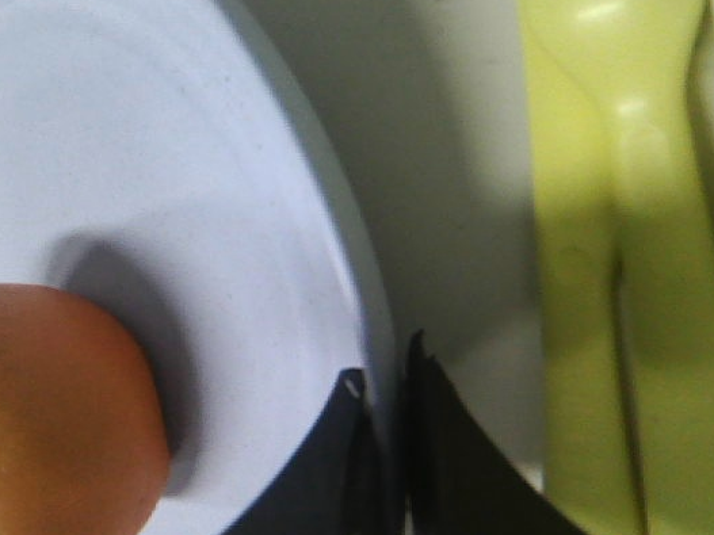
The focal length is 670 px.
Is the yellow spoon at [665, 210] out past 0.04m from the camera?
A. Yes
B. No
A
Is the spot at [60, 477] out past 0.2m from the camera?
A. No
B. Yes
A
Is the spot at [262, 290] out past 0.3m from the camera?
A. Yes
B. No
B
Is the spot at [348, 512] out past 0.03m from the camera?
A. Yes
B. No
A
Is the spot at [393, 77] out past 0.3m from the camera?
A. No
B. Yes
A
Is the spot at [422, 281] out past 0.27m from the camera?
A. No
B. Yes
A
